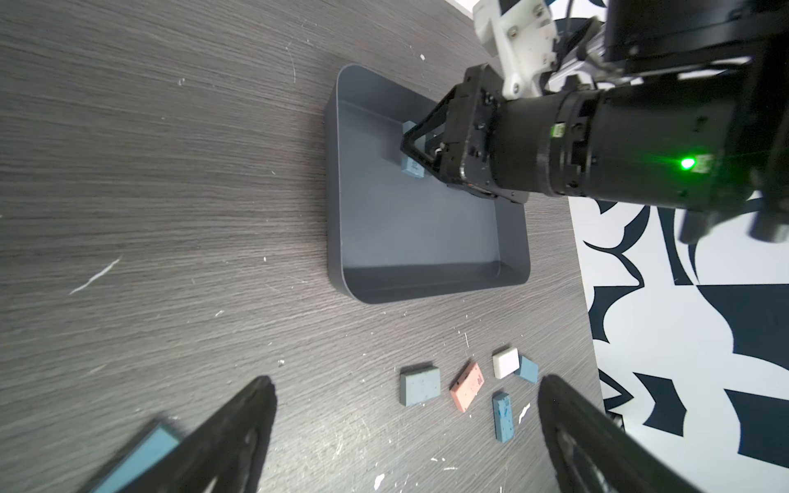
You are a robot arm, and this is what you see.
Q: Which of the teal eraser at x=420, y=384 or the light blue eraser at x=527, y=372 could the wrist camera touch with a longer straight move?
A: the light blue eraser
Q: Were both items moved onto the same ray from the camera without changing their distances, which would be the occluded one, the light blue eraser at x=527, y=372 or the teal eraser at x=420, y=384?
A: the light blue eraser
